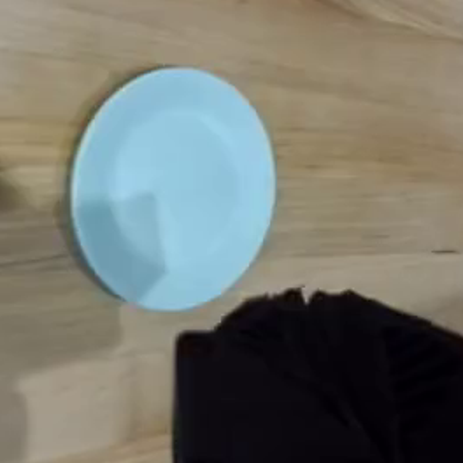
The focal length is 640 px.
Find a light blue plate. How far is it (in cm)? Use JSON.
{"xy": [174, 158], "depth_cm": 30.1}
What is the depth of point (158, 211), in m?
0.30
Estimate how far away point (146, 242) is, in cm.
30.1
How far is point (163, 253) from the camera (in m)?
0.31
